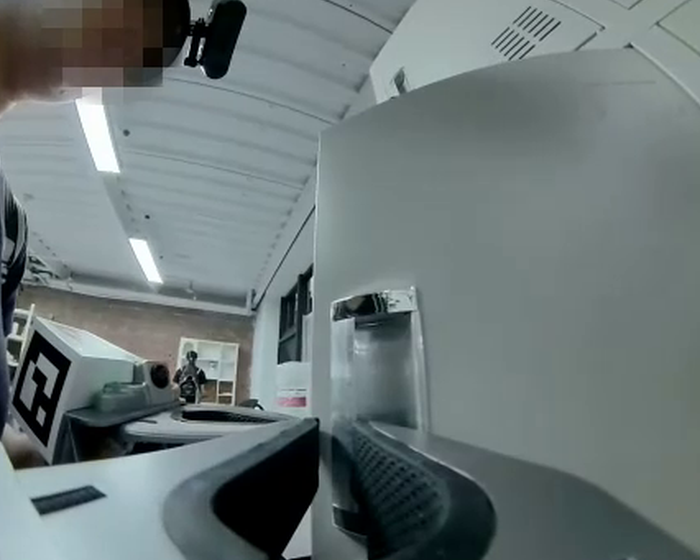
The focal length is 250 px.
What distance is there between the spot at (546, 252) and the metal latch plate at (375, 350)? No need to be exact.
That's roughly 8 cm.
What's the range from the camera to the metal latch plate at (375, 350)? No need to be exact.
Roughly 11 cm.
Is the distance from the camera to the spot at (462, 171) smaller than the distance from the camera to the spot at (189, 220)?
yes
Depth of the spot at (132, 288) from the viewer? No need to be exact.
Roughly 337 cm from the viewpoint.
Looking at this photo, what's the depth of the spot at (546, 252)? No need to be exact.
Approximately 9 cm.
Depth-wise, how much farther is the spot at (234, 421) than the spot at (467, 311)? No need to be exact.
Roughly 4 cm.
What's the range from the camera to the spot at (400, 371)? No need to be exact.
About 10 cm.
